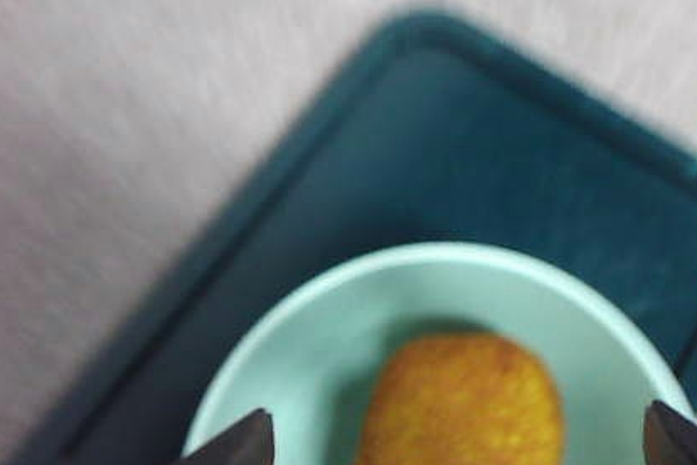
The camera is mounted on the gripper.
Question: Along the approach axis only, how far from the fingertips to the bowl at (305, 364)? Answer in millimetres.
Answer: 85

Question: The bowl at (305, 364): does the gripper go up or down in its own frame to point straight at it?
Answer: down

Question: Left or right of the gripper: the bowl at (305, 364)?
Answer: left

